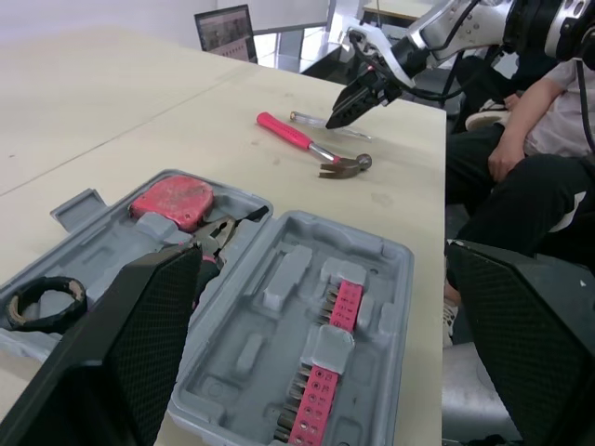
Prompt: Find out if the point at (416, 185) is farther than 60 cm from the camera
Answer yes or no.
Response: No.

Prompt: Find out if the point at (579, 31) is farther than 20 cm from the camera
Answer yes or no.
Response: Yes.

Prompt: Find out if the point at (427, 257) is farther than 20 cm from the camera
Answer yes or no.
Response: Yes.

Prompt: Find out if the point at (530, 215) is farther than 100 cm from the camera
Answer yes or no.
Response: No.

